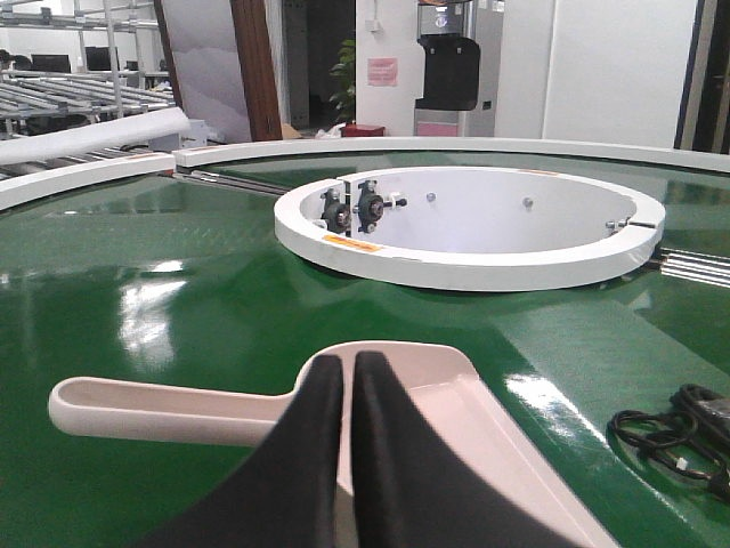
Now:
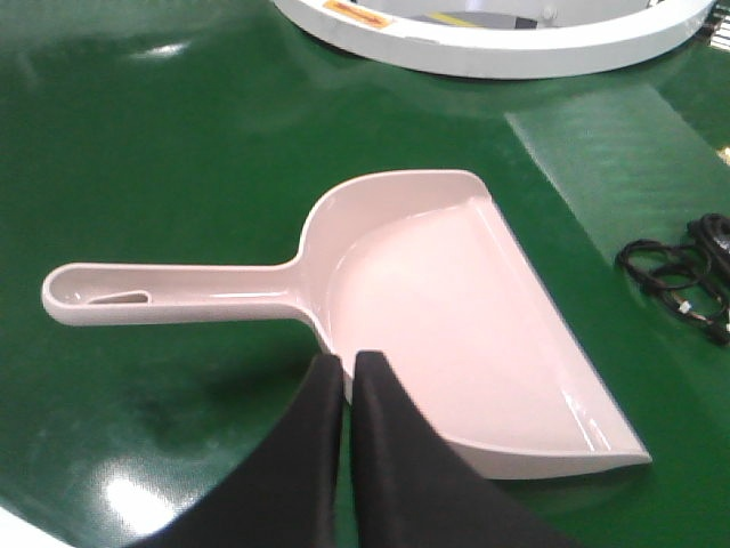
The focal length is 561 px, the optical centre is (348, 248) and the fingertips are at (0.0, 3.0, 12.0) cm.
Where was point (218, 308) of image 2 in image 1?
[216, 422]
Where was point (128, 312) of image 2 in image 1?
[127, 418]
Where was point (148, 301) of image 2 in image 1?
[147, 415]
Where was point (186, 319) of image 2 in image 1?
[182, 433]
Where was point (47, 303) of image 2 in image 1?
[54, 403]
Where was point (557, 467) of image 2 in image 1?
out of view
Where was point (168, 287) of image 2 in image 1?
[167, 409]
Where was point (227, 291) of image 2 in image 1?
[224, 415]
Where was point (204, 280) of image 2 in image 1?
[202, 407]
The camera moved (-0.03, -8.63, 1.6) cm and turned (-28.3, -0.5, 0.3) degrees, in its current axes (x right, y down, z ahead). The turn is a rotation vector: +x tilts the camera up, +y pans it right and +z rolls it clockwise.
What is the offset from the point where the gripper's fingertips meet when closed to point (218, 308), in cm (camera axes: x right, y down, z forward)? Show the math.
Same point in image 1: (216, 422)
Lens distortion: small
Without the rotation = (216, 422) rotated by (28.3, 0.5, -0.3) degrees = (225, 139)
Disparity in y = 139 - 308 = -169 px
Pixels from centre = 139 - 248 = -109 px
Depth = (focal length × move down - pixels from centre × move ahead) / disparity = (561 × (-8.63) - (-109) × 1.6) / (-169) = (-4841.43 - (-174.4)) / (-169) = -4667.03 / (-169) = 27.6 cm
Right of the camera = (x - centre x) × depth / focal length = (218 - 348) × 27.6 / 561 = -6.4 cm
Down from the camera = (y - centre y) × depth / focal length = (308 - 248) × 27.6 / 561 = 3.0 cm
Offset = (right, down, depth) - fingertips = (-6.4, 3.0, 27.6) - (0.0, 3.0, 12.0) = (-6.4, 0.0, 15.6) cm
Is that point where the fingertips would close? no
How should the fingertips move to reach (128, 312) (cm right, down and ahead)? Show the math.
Same point in image 1: (127, 418)
Lens distortion: small
Without the rotation = (127, 418) rotated by (28.3, 0.5, -0.3) degrees = (138, 135)
Disparity in y = 135 - 312 = -177 px
Pixels from centre = 135 - 248 = -113 px
Depth = (focal length × move down - pixels from centre × move ahead) / disparity = (561 × (-8.63) - (-113) × 1.6) / (-177) = (-4841.43 - (-180.8)) / (-177) = -4660.63 / (-177) = 26.3 cm
Right of the camera = (x - centre x) × depth / focal length = (128 - 348) × 26.3 / 561 = -10.3 cm
Down from the camera = (y - centre y) × depth / focal length = (312 - 248) × 26.3 / 561 = 3.0 cm
Offset = (right, down, depth) - fingertips = (-10.3, 3.0, 26.3) - (0.0, 3.0, 12.0) = (-10.3, 0.0, 14.3) cm
Is that point where the fingertips would close? no
